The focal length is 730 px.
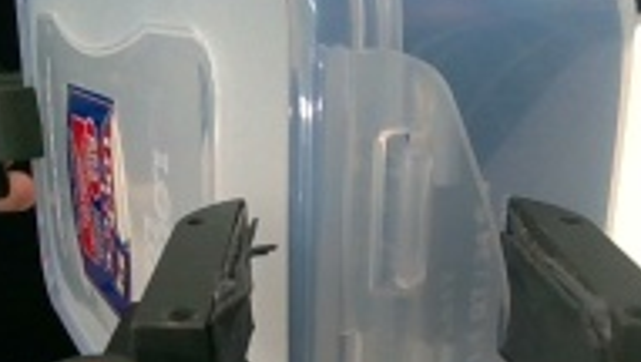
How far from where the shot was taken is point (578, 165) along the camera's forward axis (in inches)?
6.54

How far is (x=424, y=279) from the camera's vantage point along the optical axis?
0.383 feet

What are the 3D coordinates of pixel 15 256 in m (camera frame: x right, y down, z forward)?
(-0.520, 0.129, 1.232)

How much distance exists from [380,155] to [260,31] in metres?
0.04

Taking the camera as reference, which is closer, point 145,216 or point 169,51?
point 169,51

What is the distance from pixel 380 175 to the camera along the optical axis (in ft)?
0.35

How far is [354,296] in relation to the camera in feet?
0.36

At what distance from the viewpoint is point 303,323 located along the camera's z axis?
0.356ft

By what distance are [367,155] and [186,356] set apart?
0.138 ft

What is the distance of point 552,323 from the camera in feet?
0.29

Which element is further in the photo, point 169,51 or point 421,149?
point 169,51

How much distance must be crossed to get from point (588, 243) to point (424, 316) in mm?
35

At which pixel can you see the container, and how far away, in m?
(189, 51), 0.172 m

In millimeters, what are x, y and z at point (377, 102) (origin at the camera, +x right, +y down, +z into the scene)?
(8, -11, 102)

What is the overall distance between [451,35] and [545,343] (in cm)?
5.6

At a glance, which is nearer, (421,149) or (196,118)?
(421,149)

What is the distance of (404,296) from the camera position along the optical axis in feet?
0.38

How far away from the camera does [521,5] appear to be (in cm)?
13.6
